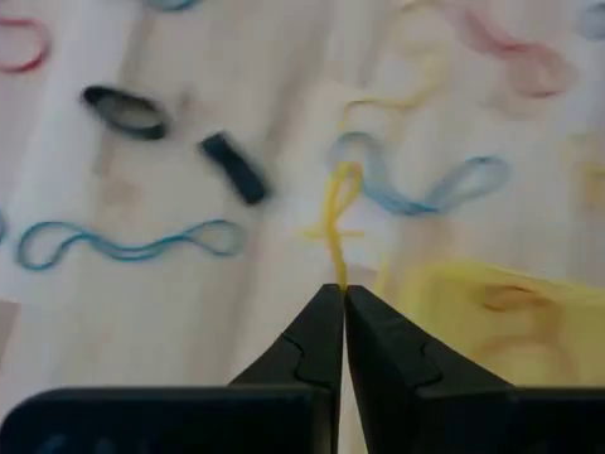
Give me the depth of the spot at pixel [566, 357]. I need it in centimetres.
Looks like 30.8 centimetres.

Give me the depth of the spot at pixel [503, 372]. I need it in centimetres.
About 30.2 centimetres from the camera.

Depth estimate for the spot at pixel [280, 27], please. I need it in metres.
The depth is 0.305 metres.

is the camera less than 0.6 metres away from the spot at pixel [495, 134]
Yes.

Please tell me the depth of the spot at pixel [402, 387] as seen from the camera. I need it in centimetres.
About 6.1 centimetres from the camera.

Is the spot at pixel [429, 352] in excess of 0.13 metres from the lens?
No.

